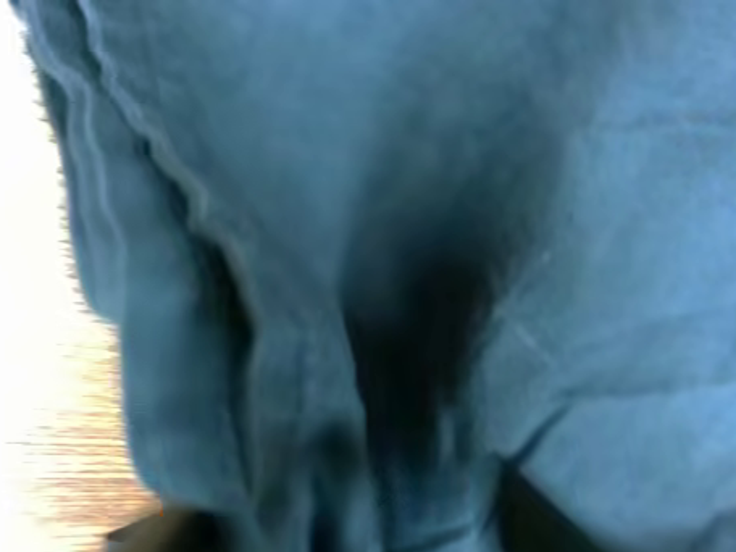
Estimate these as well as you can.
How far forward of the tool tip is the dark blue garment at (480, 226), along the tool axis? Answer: ~0.059 m
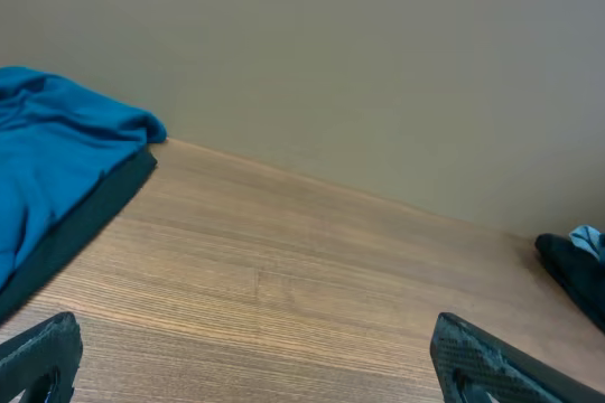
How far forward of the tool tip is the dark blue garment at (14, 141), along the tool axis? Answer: ~0.325 m
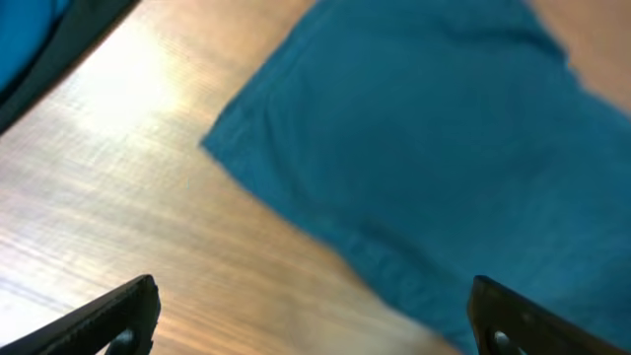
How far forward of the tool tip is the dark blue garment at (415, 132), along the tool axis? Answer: ~0.195 m
